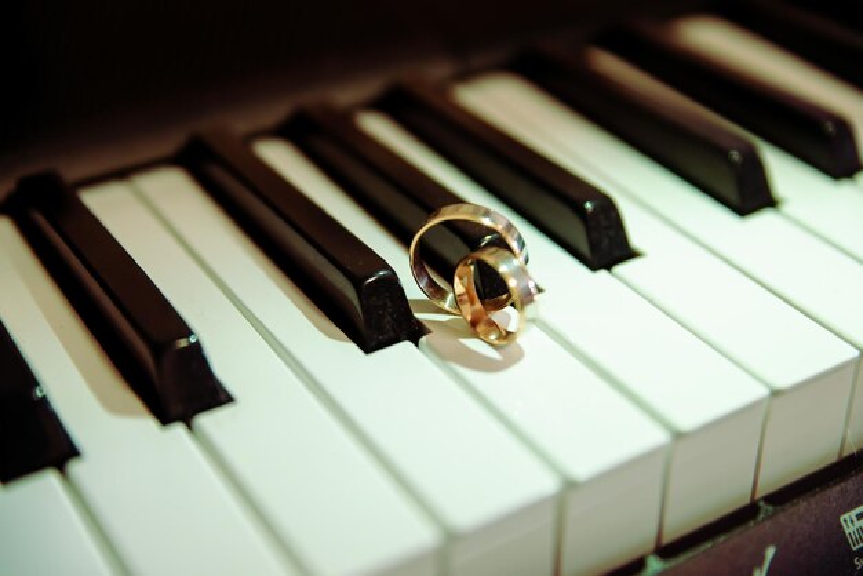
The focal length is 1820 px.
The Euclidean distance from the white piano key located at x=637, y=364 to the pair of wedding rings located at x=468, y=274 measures 4.0 centimetres.
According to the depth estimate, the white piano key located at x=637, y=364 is 35.0 centimetres from the camera.
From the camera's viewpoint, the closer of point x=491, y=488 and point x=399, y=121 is point x=491, y=488.
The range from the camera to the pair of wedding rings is 36.6 centimetres.
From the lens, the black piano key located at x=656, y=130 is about 43.0 centimetres away.
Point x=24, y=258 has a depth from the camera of 38.9 centimetres.
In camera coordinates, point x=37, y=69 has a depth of 40.1 centimetres.
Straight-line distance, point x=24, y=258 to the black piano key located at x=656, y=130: 14.9 centimetres.
